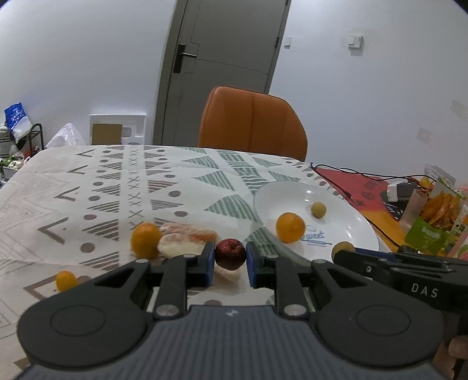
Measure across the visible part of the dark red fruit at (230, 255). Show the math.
Real size ≈ 2.1 cm
Edges: (230, 238), (230, 270)
Apparent size = 270 − 238 = 32 px
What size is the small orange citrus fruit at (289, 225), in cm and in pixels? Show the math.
Real size ≈ 4.1 cm
Edges: (287, 212), (293, 242)
Apparent size = √((293 − 287)² + (242 − 212)²) = 31 px
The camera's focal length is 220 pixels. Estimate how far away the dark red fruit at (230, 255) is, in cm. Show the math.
Distance = focal length × real size / apparent size = 220 × 2.1 / 32 = 14.4 cm
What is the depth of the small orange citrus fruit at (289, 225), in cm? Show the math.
Distance = focal length × real size / apparent size = 220 × 4.1 / 31 = 29.1 cm
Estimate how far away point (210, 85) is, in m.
1.54
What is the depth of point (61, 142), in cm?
115.2
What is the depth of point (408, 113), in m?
0.64
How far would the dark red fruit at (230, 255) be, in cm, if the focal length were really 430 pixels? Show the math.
Distance = focal length × real size / apparent size = 430 × 2.1 / 32 = 28.2 cm
